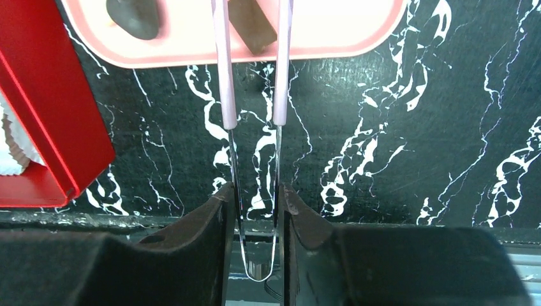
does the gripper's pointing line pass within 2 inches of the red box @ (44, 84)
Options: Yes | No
No
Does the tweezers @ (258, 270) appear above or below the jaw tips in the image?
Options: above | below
below
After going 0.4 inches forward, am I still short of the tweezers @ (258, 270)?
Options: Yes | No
Yes
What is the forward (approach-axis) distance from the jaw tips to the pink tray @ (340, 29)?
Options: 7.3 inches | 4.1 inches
4.1 inches
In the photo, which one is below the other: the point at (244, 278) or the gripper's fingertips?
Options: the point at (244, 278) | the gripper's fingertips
the point at (244, 278)
